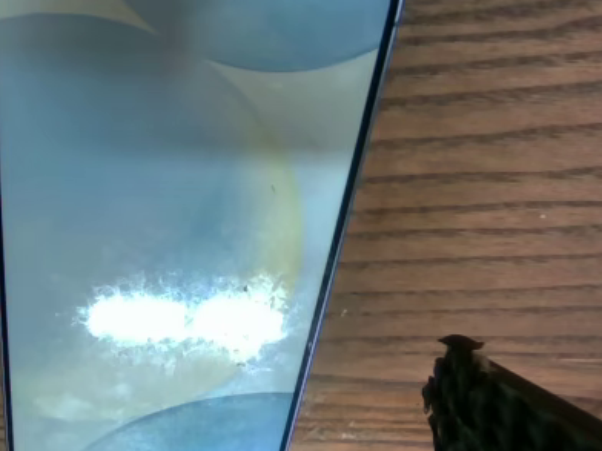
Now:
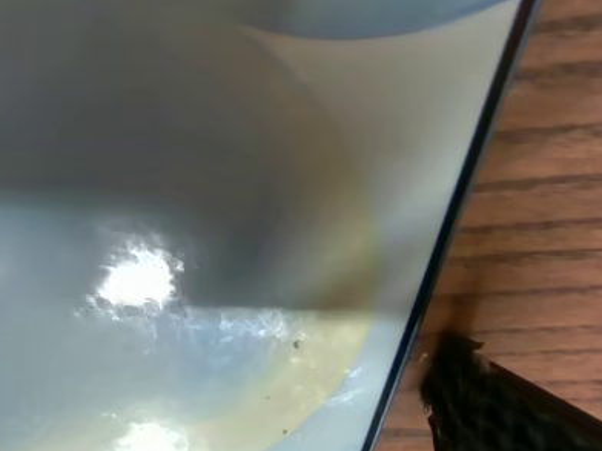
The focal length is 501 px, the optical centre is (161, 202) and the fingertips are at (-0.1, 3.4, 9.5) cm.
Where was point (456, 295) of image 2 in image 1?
[364, 262]
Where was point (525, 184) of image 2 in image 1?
[405, 179]
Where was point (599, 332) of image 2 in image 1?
[470, 295]
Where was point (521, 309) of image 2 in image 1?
[412, 275]
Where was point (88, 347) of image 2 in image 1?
[96, 288]
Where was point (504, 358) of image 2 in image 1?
[404, 315]
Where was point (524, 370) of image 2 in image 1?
[419, 325]
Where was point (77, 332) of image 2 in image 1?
[89, 273]
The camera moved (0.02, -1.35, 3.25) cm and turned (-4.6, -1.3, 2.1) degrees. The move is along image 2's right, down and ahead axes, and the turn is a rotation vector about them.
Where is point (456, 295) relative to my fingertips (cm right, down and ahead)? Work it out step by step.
Match in image 1: (364, 262)
Lens distortion: small
Without the rotation = (364, 262) rotated by (4.6, 1.3, -2.1) degrees = (377, 214)
Parallax in y = 214 − 295 = -81 px
Pixels from centre = 214 − 202 = 12 px
Depth = (focal length × move down − pixels from centre × move ahead) / parallax = (501 × (-1.35) − 12 × 3.25) / (-81) = (-676.35 − 39) / (-81) = -715.35 / (-81) = 8.8 cm
Right of the camera = (x − centre x) × depth / focal length = (456 − 161) × 8.8 / 501 = 5.2 cm
Down from the camera = (y − centre y) × depth / focal length = (295 − 202) × 8.8 / 501 = 1.6 cm
From the fingertips = (right, down, depth) − fingertips = (5.2, 1.6, 8.8) − (-0.1, 3.4, 9.5) = (5.3, -1.8, -0.7) cm
Between the fingers? no
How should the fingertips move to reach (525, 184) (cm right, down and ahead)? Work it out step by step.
Match in image 1: (405, 179)
Lens distortion: small
Without the rotation = (405, 179) rotated by (4.6, 1.3, -2.1) degrees = (419, 129)
Parallax in x = 419 − 525 = -106 px
Pixels from centre = 419 − 161 = 258 px
Depth = (focal length × move right − pixels from centre × move ahead) / parallax = (501 × 0.02 − 258 × 3.25) / (-106) = (10.02 − 838.5) / (-106) = -828.48 / (-106) = 7.8 cm
Right of the camera = (x − centre x) × depth / focal length = (525 − 161) × 7.8 / 501 = 5.7 cm
Down from the camera = (y − centre y) × depth / focal length = (184 − 202) × 7.8 / 501 = -0.3 cm
From the fingertips = (right, down, depth) − fingertips = (5.7, -0.3, 7.8) − (-0.1, 3.4, 9.5) = (5.8, -3.7, -1.7) cm
Between the fingers? no
